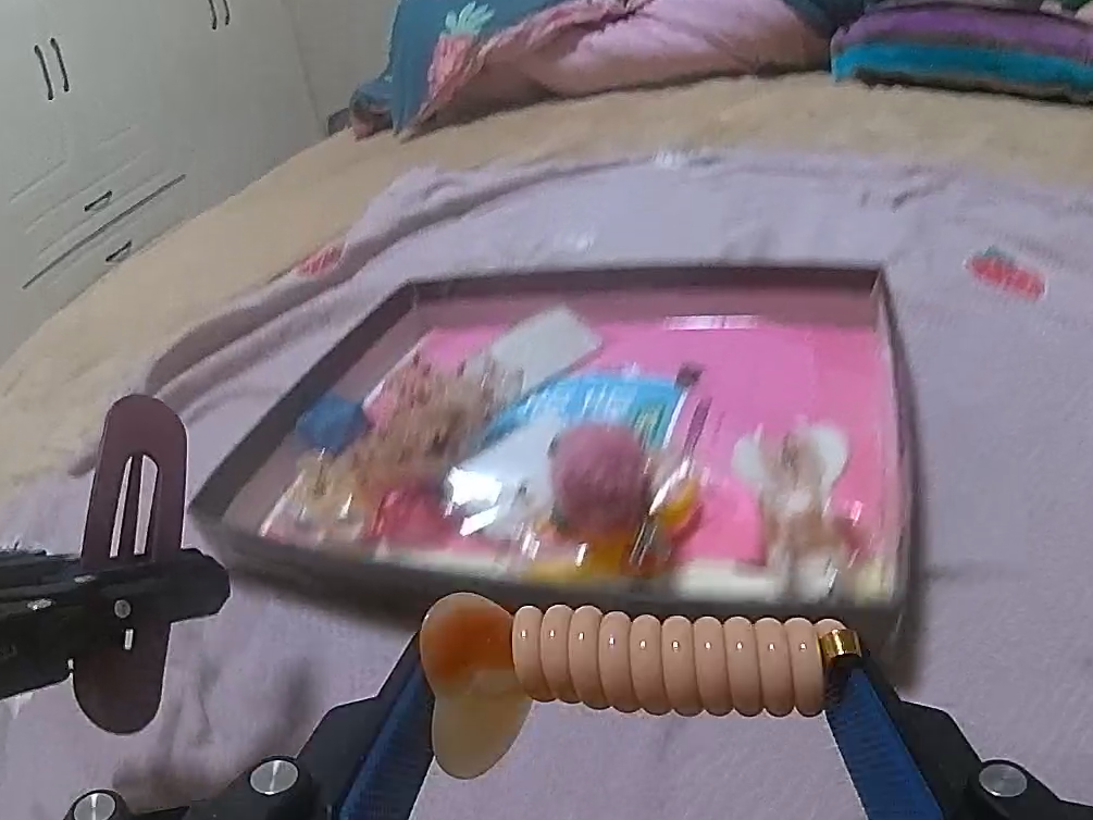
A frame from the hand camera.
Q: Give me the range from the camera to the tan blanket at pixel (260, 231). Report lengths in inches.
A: ~33.9 in
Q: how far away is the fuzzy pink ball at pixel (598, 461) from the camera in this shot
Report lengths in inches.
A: ~8.7 in
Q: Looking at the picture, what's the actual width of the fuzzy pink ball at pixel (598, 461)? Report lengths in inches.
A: ~1.3 in
